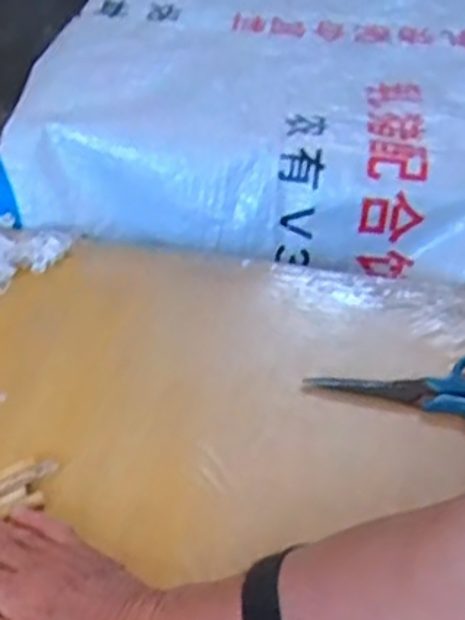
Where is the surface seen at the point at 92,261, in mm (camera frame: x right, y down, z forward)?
(-116, -40, 714)

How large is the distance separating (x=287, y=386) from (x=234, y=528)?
12.4cm

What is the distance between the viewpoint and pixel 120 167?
0.76 metres

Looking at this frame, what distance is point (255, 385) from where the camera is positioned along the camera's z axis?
2.017 feet

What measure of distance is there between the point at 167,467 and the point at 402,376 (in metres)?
0.20

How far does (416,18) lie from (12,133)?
0.44 meters

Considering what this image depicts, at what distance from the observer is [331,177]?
2.414 ft

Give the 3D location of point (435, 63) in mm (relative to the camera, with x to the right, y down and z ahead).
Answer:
(199, -242, 867)

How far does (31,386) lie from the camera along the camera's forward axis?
596mm

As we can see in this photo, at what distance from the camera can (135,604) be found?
433 mm

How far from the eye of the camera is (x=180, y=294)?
67.2 cm

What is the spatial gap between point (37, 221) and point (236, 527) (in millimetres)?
359

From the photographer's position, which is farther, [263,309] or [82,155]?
[82,155]

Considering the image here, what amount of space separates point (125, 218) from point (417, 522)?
48.5 cm

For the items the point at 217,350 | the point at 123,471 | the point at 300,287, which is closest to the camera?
the point at 123,471

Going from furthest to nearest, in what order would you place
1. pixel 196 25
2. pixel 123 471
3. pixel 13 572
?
1. pixel 196 25
2. pixel 123 471
3. pixel 13 572

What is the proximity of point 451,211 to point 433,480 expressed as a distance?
26.1 centimetres

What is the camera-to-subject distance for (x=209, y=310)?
65.6cm

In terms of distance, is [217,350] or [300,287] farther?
[300,287]

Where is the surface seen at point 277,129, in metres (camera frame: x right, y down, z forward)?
(0.039, -0.158, 0.768)

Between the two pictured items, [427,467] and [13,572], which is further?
[427,467]

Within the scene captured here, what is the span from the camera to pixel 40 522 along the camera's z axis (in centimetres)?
49.4

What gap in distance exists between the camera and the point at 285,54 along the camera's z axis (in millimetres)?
882
